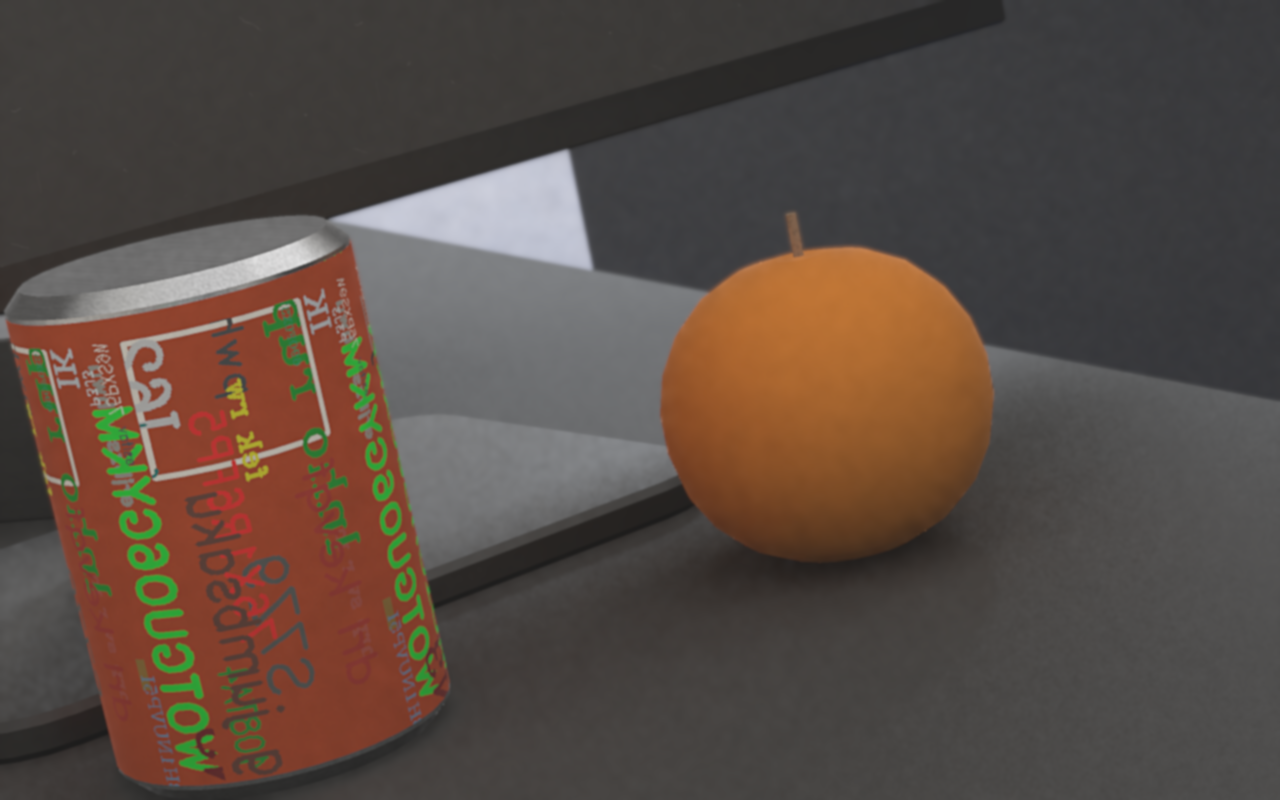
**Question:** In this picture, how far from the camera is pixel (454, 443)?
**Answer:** Roughly 84cm.

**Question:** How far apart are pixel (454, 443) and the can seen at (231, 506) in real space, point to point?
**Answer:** They're about 26cm apart.

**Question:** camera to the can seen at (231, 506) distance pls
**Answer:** Around 58cm.

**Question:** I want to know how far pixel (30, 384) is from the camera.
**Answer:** Looks like 60cm.

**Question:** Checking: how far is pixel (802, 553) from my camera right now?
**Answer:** 67cm from the camera.

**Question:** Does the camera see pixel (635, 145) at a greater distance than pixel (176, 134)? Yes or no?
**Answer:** Yes

